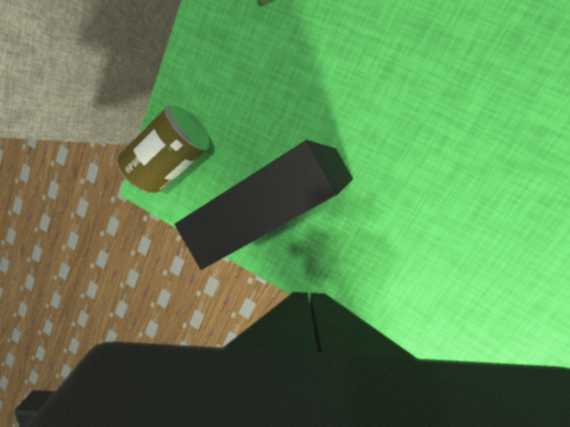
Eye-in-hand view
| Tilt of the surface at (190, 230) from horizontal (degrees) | 0 degrees |
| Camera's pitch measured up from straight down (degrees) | 18 degrees |
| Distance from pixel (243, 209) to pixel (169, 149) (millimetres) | 207 millimeters |
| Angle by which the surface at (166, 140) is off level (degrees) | 15 degrees |
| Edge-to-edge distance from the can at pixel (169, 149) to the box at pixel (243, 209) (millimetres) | 89 millimeters |
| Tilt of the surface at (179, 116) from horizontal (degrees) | 90 degrees |
